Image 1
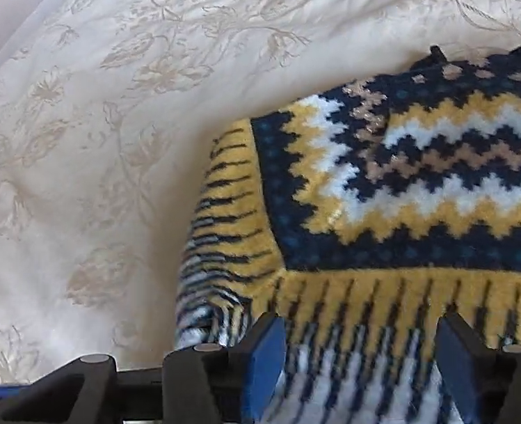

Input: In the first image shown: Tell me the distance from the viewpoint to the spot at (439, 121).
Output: The camera depth at the spot at (439, 121) is 9.9 inches.
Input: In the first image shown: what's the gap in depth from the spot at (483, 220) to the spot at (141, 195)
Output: The difference in camera distance, the spot at (141, 195) minus the spot at (483, 220), is 6.4 inches.
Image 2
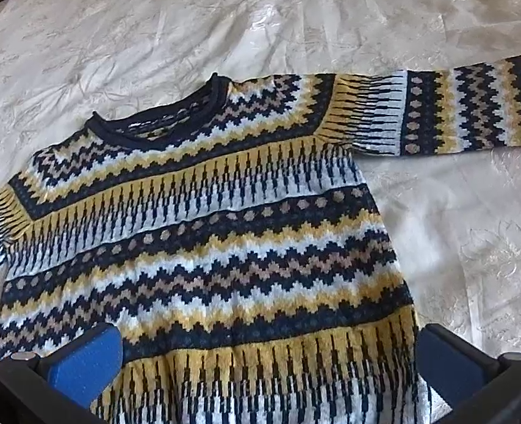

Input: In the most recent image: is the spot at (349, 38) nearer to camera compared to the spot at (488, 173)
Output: Nope.
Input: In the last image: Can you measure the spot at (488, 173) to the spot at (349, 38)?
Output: Taking depth into account, the spot at (488, 173) and the spot at (349, 38) are 12.0 inches apart.
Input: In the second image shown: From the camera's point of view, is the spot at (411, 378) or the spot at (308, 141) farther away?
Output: Between the spot at (308, 141) and the spot at (411, 378), the one lying at greater depth is the spot at (308, 141).
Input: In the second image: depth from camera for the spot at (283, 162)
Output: The distance between the lens and the spot at (283, 162) is 18.0 inches.
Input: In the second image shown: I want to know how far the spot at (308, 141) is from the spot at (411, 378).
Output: In the real scene, the spot at (308, 141) and the spot at (411, 378) are separated by 10.7 inches, point to point.
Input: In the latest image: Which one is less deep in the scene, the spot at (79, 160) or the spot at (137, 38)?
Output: Between the spot at (137, 38) and the spot at (79, 160), the nearer to the camera turns out to be the spot at (79, 160).
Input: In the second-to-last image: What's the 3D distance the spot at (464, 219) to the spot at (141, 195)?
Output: The direct distance between the spot at (464, 219) and the spot at (141, 195) works out to 9.3 inches.
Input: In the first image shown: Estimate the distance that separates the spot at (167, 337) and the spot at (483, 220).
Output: The spot at (483, 220) lies at a distance from the spot at (167, 337) of about 7.5 inches.
